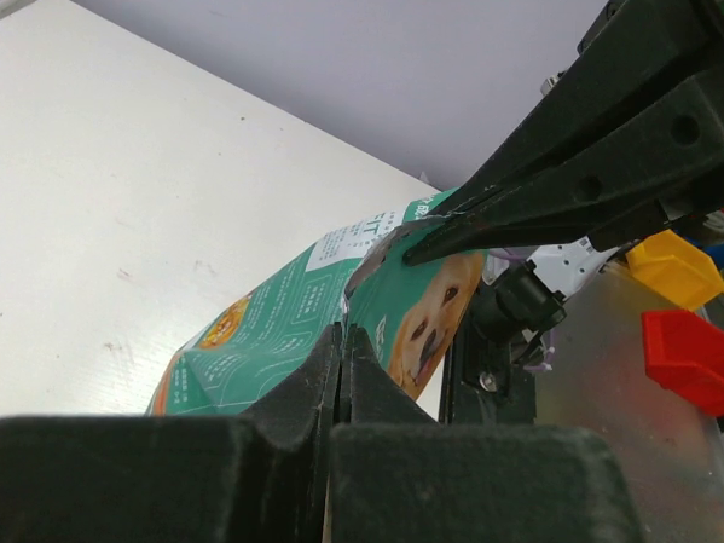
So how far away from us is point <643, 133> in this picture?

12.6 centimeters.

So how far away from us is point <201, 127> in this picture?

67.0 centimeters.

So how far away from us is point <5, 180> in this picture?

50.2 centimeters.

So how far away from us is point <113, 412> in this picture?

41.8 centimeters.

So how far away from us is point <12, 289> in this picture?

44.3 centimeters.

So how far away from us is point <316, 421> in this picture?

7.8 centimeters.

